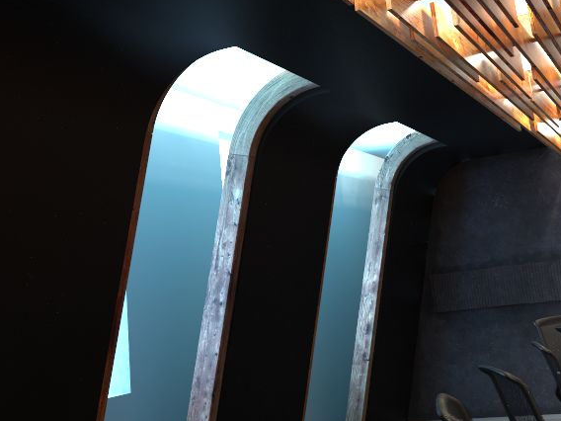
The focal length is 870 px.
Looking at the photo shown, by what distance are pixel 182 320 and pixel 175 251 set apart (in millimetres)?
574

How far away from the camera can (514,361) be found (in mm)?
10404

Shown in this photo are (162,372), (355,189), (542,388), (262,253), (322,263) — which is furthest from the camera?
(355,189)

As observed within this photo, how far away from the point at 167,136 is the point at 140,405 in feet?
7.32

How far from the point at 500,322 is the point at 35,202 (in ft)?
23.9

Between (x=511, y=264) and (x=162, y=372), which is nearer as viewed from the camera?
(x=162, y=372)

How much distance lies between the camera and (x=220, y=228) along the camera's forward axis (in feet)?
21.3

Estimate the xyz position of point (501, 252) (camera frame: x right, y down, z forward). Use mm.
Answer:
(2646, 494, 10513)

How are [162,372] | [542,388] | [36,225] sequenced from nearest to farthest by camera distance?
[36,225], [162,372], [542,388]

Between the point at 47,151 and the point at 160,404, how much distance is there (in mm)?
3261

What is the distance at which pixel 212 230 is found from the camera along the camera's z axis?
823 centimetres

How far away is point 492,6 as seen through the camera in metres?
4.38

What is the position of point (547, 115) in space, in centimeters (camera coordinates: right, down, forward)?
(232, -82, 740)

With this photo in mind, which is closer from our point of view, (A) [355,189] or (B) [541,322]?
(B) [541,322]

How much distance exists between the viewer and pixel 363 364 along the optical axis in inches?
372

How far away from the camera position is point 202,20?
4.46m

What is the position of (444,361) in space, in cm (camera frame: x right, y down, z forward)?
(198, 177, 1076)

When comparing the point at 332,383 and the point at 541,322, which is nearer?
the point at 541,322

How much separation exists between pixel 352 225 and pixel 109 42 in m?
7.43

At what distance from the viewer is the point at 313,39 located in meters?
4.96

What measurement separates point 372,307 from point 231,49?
3740 millimetres

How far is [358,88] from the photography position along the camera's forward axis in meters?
6.28

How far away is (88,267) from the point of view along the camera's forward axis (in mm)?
4911
